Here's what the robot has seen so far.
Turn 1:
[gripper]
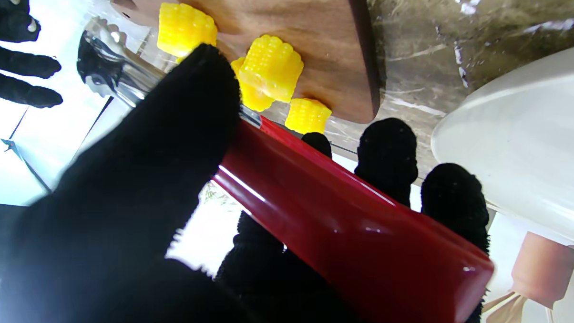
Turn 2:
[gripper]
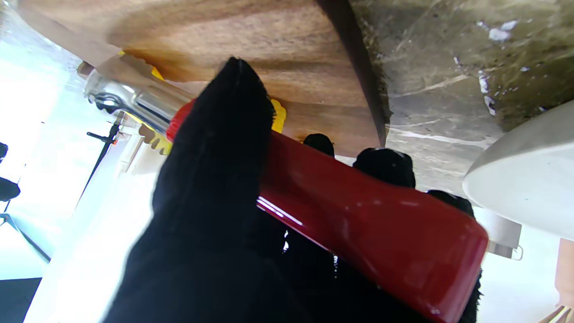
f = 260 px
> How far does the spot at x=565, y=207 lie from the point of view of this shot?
about 183 mm
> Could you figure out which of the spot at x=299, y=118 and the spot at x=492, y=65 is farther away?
the spot at x=299, y=118
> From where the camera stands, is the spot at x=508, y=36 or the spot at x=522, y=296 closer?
the spot at x=508, y=36
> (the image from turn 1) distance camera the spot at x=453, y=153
about 190 mm
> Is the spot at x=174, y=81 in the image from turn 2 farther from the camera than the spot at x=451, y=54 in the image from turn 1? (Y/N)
Y
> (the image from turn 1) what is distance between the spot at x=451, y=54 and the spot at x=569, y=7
about 54 mm
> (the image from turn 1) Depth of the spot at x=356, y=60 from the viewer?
about 175 mm
